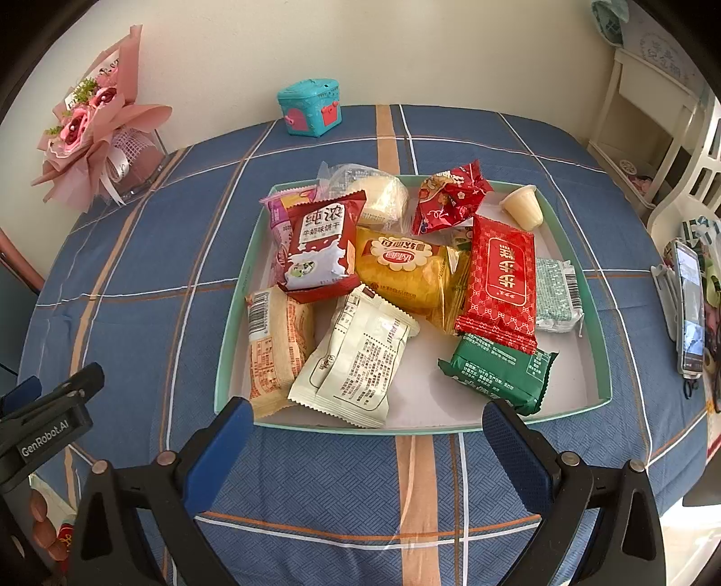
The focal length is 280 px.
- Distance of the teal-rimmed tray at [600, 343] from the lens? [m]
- 0.163m
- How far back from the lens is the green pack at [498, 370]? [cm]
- 16.3cm
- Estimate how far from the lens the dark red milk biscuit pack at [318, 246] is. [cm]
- 17.1cm
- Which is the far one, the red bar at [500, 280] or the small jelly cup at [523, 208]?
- the small jelly cup
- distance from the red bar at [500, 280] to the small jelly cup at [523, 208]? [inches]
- 4.4in
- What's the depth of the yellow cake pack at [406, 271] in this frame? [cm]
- 17.9cm
